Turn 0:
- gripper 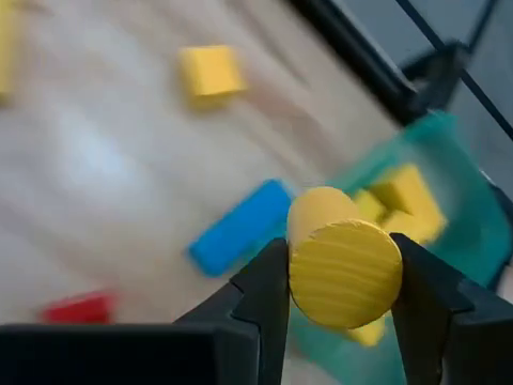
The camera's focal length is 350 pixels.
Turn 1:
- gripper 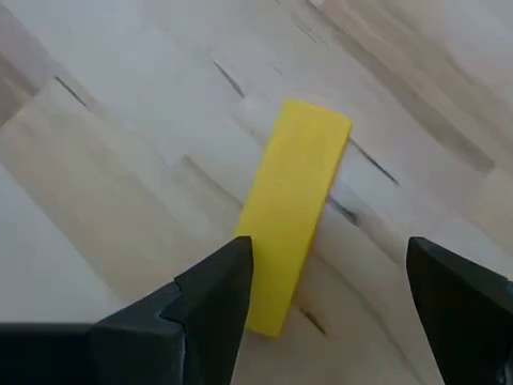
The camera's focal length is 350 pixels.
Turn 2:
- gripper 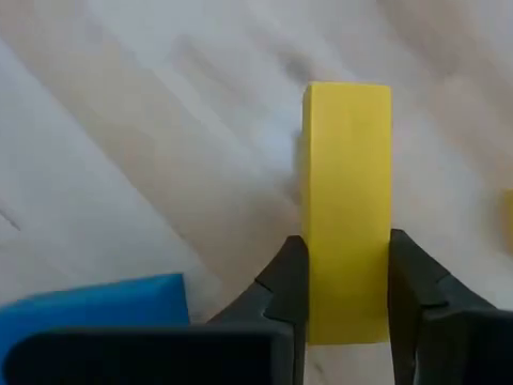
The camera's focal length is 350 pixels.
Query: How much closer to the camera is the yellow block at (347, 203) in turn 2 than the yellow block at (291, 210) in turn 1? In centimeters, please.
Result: 2.4
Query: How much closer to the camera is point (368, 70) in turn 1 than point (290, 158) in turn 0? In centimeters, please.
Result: 14.4
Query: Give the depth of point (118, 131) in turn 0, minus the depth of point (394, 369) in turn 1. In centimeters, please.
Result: 11.2
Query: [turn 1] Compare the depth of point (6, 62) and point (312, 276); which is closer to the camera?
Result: point (312, 276)
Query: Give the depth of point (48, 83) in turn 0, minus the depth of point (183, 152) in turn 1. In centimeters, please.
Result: 8.3
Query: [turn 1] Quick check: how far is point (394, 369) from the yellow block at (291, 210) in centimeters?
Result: 6.3
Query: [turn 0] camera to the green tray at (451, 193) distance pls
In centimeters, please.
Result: 28.6
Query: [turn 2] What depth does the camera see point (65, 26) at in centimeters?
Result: 14.4
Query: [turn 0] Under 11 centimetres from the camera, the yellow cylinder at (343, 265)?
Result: yep
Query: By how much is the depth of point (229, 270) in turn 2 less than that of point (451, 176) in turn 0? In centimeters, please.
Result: 14.0
